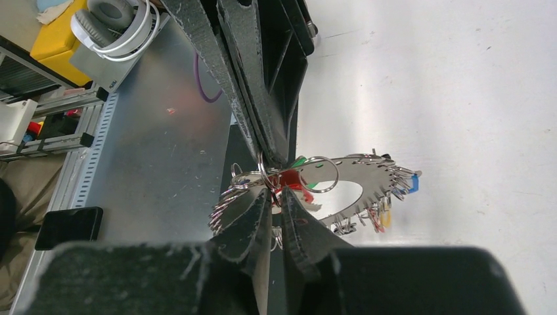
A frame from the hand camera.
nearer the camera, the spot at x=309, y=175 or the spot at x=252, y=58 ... spot at x=252, y=58
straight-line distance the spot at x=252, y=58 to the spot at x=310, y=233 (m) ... 0.092
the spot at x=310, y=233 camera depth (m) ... 0.086
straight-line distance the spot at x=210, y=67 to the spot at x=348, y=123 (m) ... 0.307
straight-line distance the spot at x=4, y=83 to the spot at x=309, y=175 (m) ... 3.100
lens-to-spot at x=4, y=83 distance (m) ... 2.246
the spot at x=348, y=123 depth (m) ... 0.420
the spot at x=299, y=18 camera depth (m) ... 0.176
